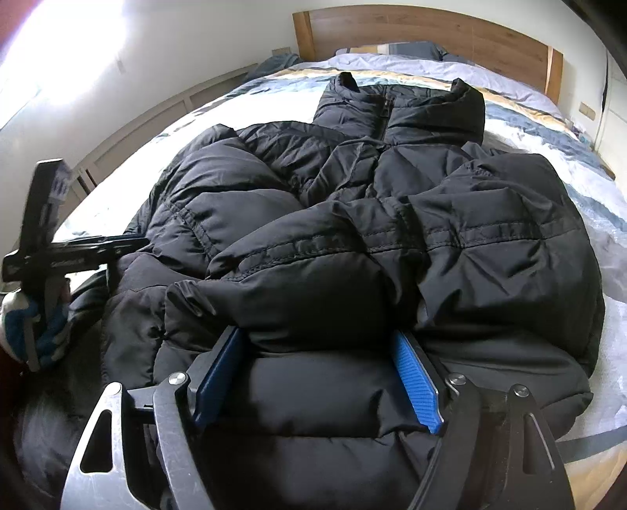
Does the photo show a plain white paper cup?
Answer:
No.
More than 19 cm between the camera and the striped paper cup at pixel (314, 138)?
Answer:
I can't spot any striped paper cup.
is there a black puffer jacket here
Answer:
Yes.
